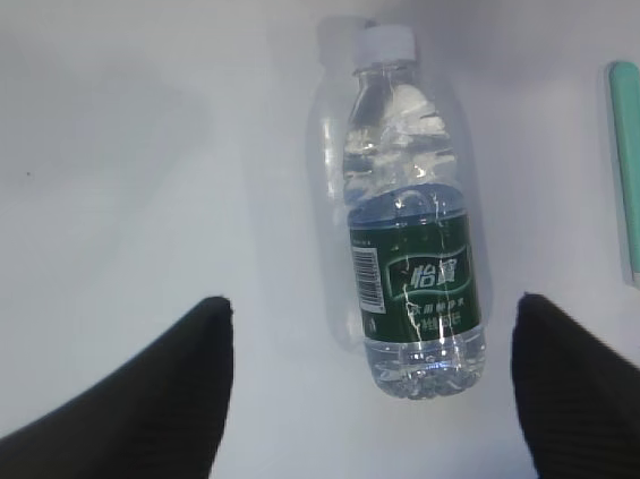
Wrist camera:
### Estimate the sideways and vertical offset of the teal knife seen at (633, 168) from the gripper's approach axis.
0.146 metres to the right, then 0.028 metres down

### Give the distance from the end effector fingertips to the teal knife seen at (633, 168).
0.245 metres

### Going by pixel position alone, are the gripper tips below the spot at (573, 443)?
no

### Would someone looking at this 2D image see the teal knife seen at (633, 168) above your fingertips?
yes

